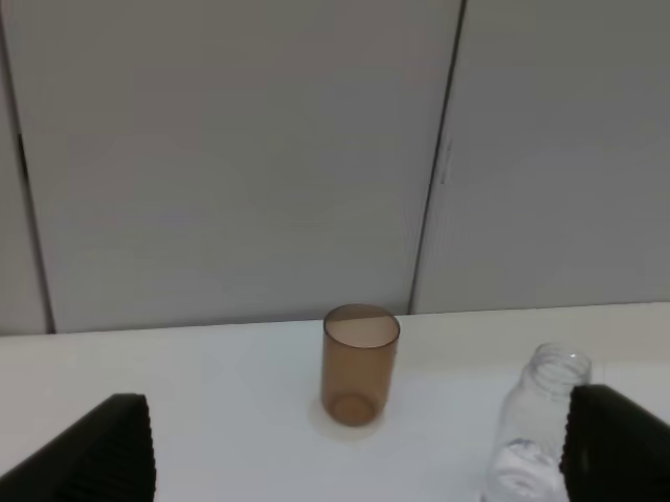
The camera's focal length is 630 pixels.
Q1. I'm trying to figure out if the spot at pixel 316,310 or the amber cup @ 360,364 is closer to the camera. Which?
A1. the amber cup @ 360,364

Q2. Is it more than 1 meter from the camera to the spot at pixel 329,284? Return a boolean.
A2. false

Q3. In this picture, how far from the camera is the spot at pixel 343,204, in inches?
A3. 25.5 inches

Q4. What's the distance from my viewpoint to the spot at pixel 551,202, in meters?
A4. 0.687 meters

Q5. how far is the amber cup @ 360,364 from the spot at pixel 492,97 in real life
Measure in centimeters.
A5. 28.1 centimeters

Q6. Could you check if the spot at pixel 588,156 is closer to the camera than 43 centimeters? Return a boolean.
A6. false

